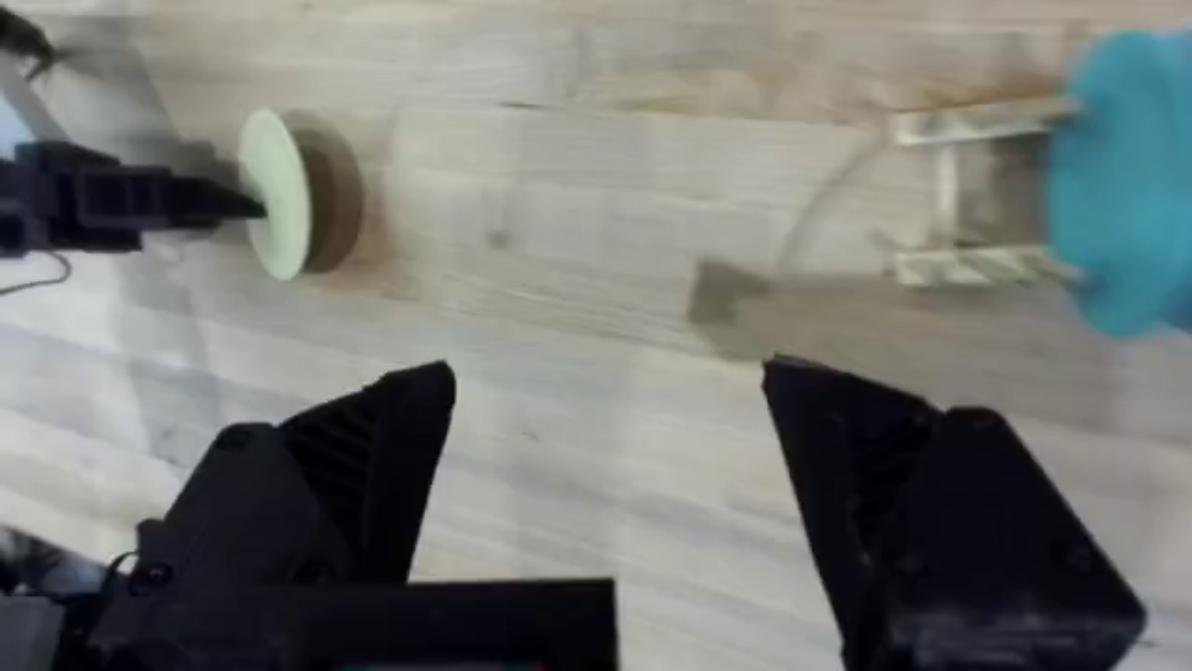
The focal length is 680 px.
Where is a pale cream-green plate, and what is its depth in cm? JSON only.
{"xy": [274, 183], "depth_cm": 46.9}
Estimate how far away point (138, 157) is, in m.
0.542
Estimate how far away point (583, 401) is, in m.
0.437
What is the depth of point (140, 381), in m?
0.589
